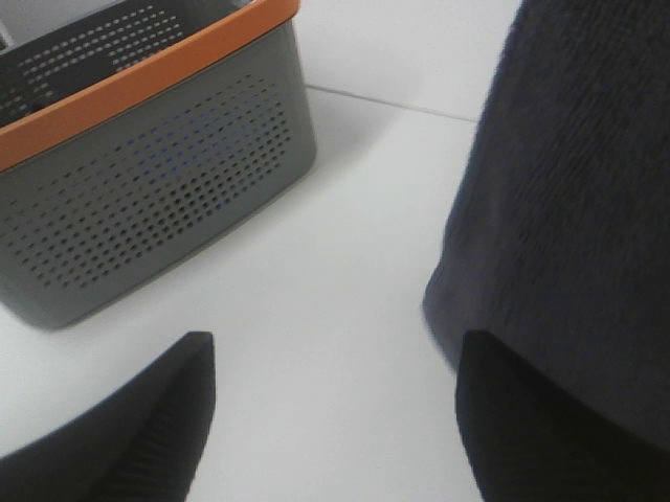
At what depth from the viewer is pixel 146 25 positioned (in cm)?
61.7

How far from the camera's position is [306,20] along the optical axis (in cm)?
80.4

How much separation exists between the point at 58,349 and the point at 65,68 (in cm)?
31.8

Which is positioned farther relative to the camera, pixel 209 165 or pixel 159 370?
pixel 209 165

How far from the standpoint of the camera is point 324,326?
43.7cm

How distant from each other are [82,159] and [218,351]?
0.604 ft

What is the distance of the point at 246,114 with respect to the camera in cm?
44.6

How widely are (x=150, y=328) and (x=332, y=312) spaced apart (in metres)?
0.17

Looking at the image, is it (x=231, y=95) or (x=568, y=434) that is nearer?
(x=568, y=434)

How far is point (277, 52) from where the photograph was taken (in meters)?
0.43

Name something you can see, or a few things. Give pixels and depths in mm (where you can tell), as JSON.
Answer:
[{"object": "towel", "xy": [565, 209]}, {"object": "basket", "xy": [158, 209], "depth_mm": 443}]

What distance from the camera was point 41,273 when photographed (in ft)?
1.34

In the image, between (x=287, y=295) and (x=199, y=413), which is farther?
(x=287, y=295)

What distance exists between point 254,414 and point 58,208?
0.687 feet

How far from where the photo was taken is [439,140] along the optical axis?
0.57 meters

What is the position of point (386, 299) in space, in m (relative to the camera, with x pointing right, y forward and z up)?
(0.044, 0.444, -0.057)

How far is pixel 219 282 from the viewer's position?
0.49 meters

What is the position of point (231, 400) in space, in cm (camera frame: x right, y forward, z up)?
(-8.0, 40.7, -12.9)
